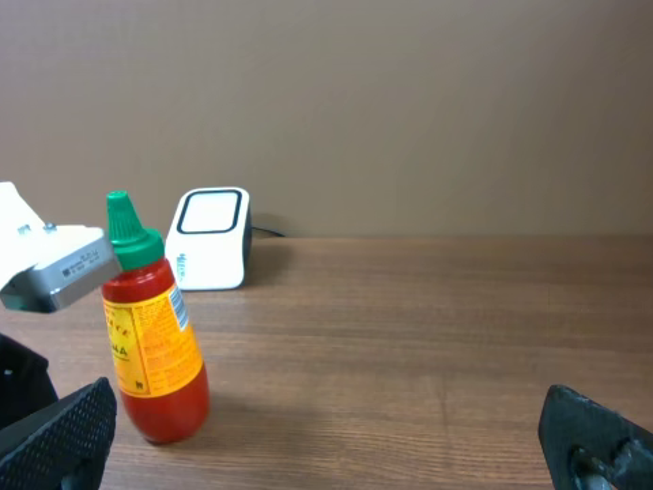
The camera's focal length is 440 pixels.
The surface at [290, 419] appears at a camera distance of 34 cm.
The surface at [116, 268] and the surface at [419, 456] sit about 23 cm from each other.
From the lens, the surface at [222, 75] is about 56 cm away.
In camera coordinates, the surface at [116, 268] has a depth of 22 cm.
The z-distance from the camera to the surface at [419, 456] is 30 cm.
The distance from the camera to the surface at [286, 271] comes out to 56 cm.
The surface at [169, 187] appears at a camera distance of 64 cm.
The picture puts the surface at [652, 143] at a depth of 56 cm.
